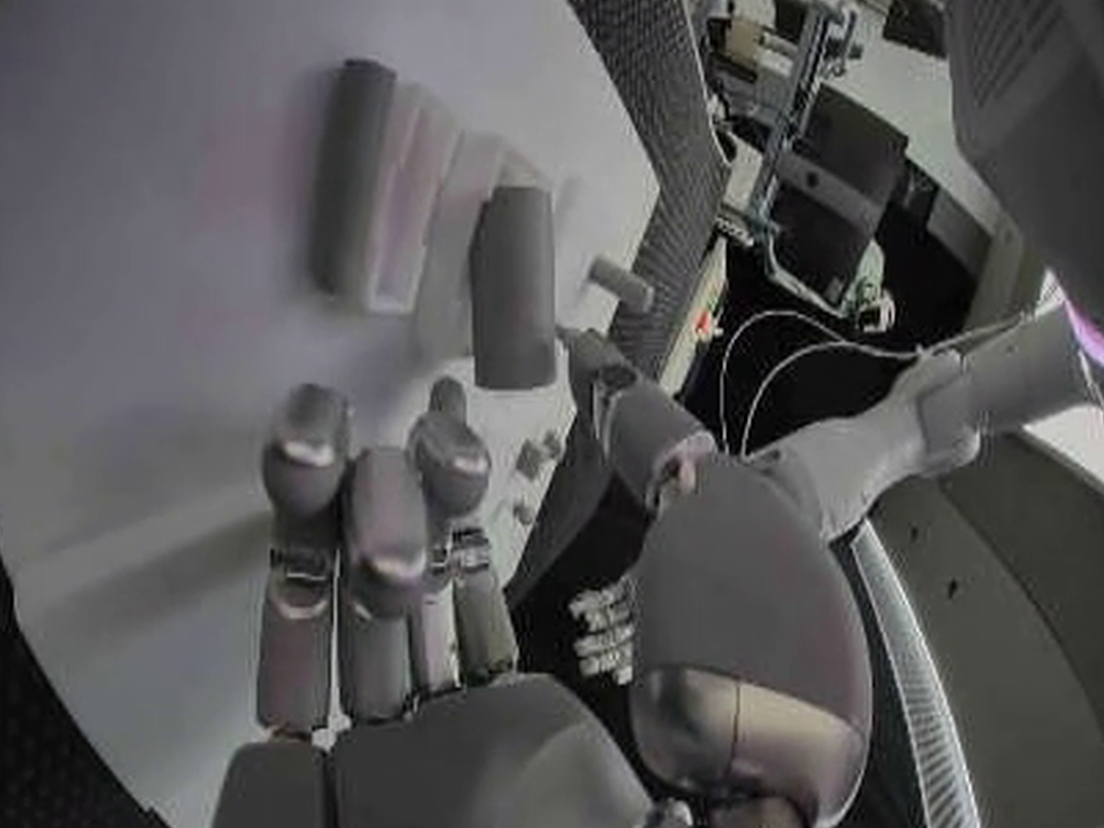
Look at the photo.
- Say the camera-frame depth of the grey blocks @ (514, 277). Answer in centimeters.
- 12.3 cm
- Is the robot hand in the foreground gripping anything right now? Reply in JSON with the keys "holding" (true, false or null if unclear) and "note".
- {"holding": null, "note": "The fingers are over a pale table near some blocks, but it is not clear whether they are gripping anything."}
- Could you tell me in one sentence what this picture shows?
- A grey robotic hand reaches over a pale table with several block-like objects on it, with a cluttered work area and cables in the background.
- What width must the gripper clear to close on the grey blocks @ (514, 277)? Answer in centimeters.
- 3.0 cm
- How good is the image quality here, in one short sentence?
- The image is dim, soft and blurry, with washed-out, mostly grey colours.
